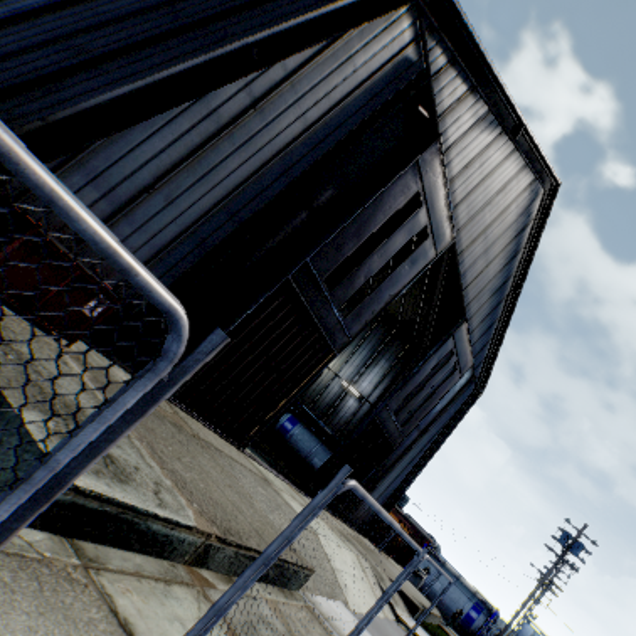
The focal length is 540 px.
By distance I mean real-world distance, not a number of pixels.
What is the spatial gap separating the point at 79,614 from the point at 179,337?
3577mm

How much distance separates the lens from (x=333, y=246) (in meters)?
15.4

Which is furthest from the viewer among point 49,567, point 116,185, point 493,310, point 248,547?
point 493,310

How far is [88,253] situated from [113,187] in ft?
4.48

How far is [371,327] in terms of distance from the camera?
117ft

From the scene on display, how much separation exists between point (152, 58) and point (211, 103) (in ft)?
3.85

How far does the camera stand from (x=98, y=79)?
10.2m

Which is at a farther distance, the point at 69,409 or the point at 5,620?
the point at 69,409

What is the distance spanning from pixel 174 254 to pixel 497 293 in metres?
17.3

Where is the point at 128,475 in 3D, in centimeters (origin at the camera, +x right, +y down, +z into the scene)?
(-210, 181, 647)

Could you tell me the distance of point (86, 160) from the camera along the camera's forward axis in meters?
10.3

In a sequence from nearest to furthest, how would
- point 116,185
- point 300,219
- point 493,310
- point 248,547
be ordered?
point 248,547 → point 116,185 → point 300,219 → point 493,310

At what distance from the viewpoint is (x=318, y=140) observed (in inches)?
523

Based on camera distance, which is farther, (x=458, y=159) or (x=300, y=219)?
(x=458, y=159)

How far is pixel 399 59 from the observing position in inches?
533

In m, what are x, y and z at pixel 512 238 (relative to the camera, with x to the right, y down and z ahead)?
(8.66, -3.52, 22.99)

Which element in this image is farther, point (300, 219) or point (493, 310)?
point (493, 310)

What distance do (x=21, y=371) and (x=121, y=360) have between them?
21.4 ft

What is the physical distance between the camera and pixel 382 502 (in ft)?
98.9

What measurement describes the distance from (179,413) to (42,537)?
8.92 metres

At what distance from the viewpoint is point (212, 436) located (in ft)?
49.8

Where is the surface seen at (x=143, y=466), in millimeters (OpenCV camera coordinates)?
(-2168, 1935, 7256)

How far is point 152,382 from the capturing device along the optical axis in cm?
203
